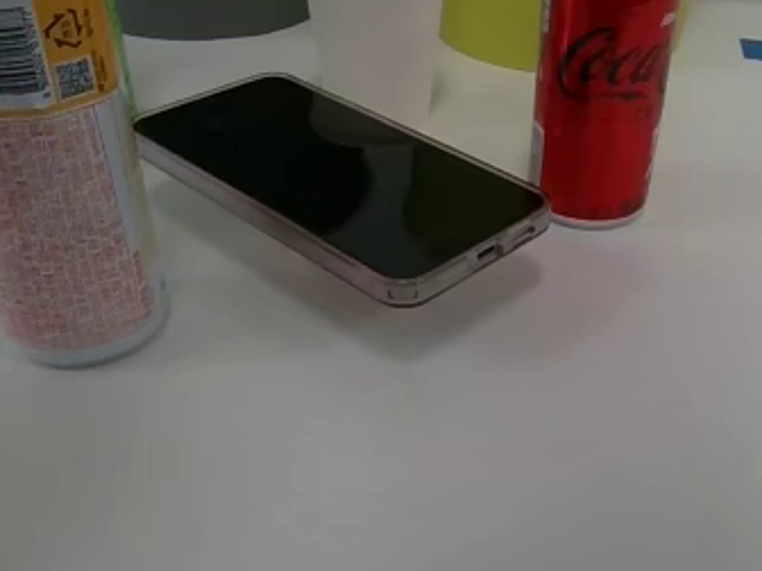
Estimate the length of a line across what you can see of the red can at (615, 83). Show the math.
Actual size ~ 5.1 cm
Endpoints: (535, 75), (666, 89)
Apparent size = sqrt((666 - 535)**2 + (89 - 75)**2) = 132 px
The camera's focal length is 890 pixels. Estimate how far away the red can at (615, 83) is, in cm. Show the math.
Depth = focal length * actual size / apparent size = 890 * 5.1 / 132 = 34.4 cm
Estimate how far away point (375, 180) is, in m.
0.321
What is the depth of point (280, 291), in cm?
32.7
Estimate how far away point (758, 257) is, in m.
0.366
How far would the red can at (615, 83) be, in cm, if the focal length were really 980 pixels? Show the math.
Depth = focal length * actual size / apparent size = 980 * 5.1 / 132 = 37.9 cm
